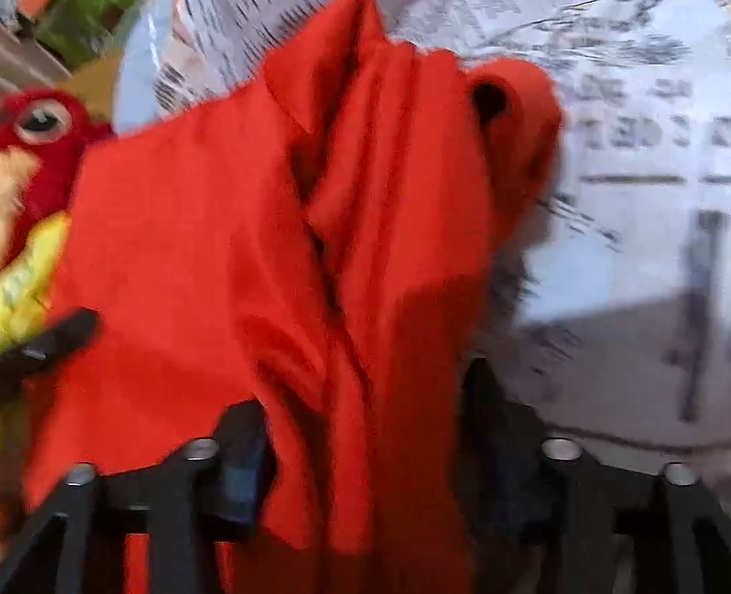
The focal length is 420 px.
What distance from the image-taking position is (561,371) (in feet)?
0.309

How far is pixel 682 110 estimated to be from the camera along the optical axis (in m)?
0.070

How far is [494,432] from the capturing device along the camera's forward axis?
7.6cm

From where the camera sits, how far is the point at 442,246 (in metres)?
0.084

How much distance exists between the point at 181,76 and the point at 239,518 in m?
0.249

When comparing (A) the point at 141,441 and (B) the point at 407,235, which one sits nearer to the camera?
(B) the point at 407,235

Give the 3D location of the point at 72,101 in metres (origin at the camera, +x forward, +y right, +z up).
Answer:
(0.325, -0.318, 0.201)

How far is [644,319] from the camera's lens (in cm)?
8.2

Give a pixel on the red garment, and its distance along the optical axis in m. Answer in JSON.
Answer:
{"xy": [281, 226], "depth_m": 0.094}

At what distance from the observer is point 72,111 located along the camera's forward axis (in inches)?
12.45

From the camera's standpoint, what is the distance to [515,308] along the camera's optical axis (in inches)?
4.14

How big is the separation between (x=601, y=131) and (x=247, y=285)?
9.8 centimetres

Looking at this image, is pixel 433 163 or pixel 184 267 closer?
pixel 433 163

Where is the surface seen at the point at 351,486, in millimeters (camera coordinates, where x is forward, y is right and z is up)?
(77, -3, -38)

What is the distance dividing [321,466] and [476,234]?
0.059 meters

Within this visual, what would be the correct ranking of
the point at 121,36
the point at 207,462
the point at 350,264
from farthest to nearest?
the point at 121,36, the point at 350,264, the point at 207,462

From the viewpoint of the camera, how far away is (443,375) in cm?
8.4

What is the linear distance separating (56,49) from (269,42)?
4.368 ft
